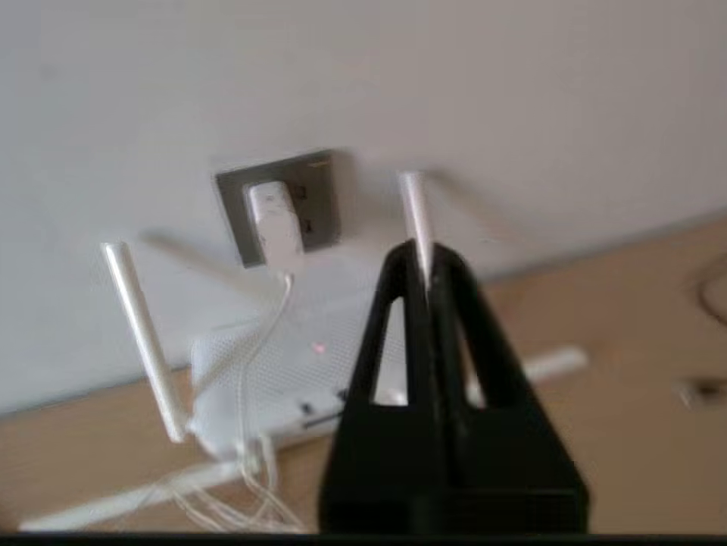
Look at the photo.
farther object (point (224, 38) | point (302, 214)) - point (302, 214)
measured depth of point (101, 503) - 15.6 inches
real distance point (421, 168) to point (101, 503) - 14.9 inches
distance from camera to point (421, 168) - 16.4 inches
point (31, 501) observed depth - 16.1 inches
point (721, 358) camera depth - 16.1 inches
distance from camera to point (478, 178) - 17.3 inches
